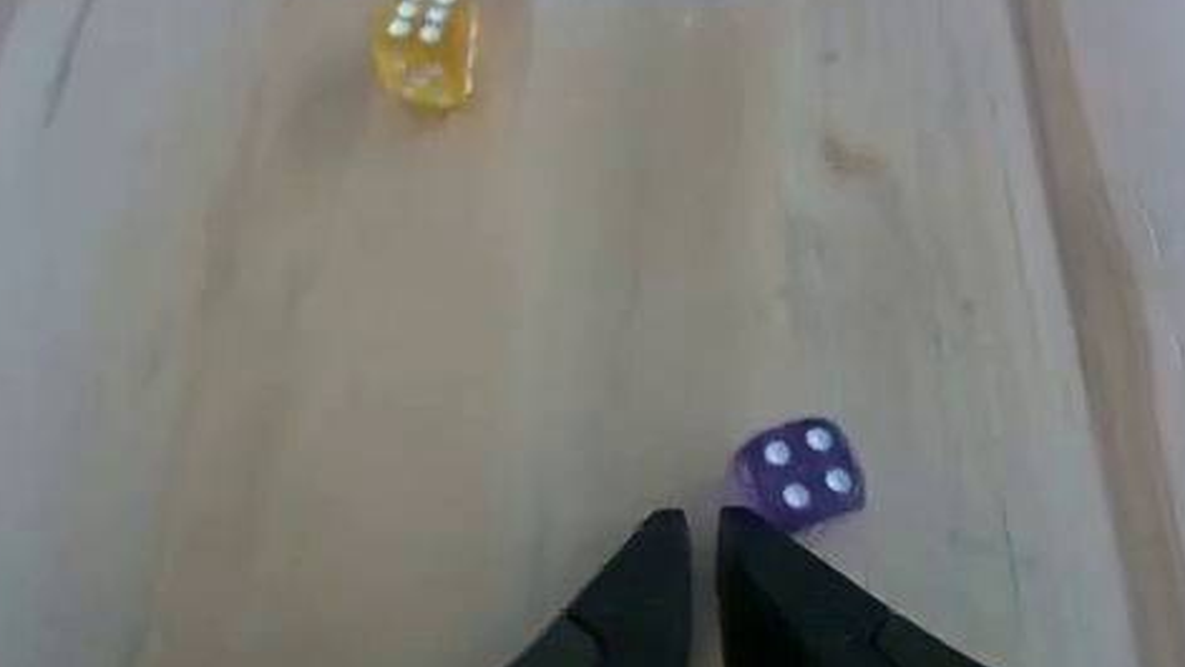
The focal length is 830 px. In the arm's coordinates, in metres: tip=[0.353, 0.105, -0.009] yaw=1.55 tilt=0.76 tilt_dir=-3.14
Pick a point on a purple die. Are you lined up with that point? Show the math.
Purple die: at (798, 474)
Going straight down, the gripper lands at: (716, 560)
Error right in the image ≈ 0.010 m
Error up in the image ≈ 0.009 m
Image right, in the arm's axes = (cos(yaw), sin(yaw)) = (cos(1.55), sin(1.55)) = (0.021, 1.000)
Image up, in the arm's axes = (-sin(yaw), cos(yaw)) = (-1.000, 0.021)
Move = error right × image right + error up × image up = 0.010 × (0.021, 1.000) + 0.009 × (-1.000, 0.021) = (-0.009, 0.010) m
Target = tip + move = (0.353, 0.105) + (-0.009, 0.010) = (0.344, 0.115) m
Distance to move = √((-0.009)² + 0.010²) = 0.013 m
Lined up (within 0.02 m)? 0.013 < 0.02, so yes
